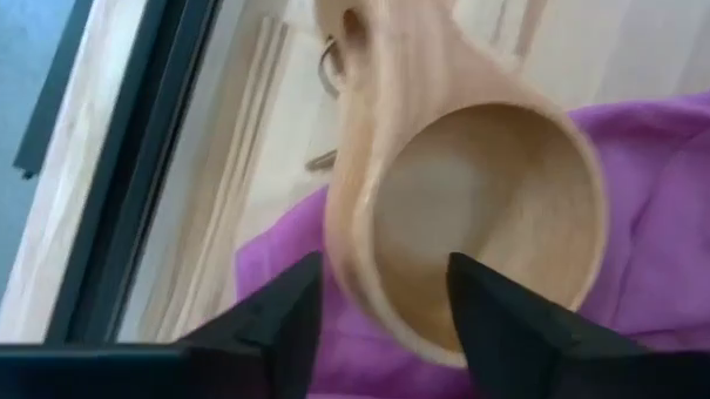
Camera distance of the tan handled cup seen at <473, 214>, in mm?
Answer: 166 mm
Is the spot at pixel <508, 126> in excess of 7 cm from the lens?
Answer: yes
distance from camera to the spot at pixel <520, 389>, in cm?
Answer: 6.9 cm
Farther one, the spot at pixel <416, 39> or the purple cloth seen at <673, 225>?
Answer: the purple cloth seen at <673, 225>
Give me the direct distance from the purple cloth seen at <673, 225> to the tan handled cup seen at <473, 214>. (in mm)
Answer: 121 mm
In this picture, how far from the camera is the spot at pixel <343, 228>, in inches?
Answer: 4.3 in
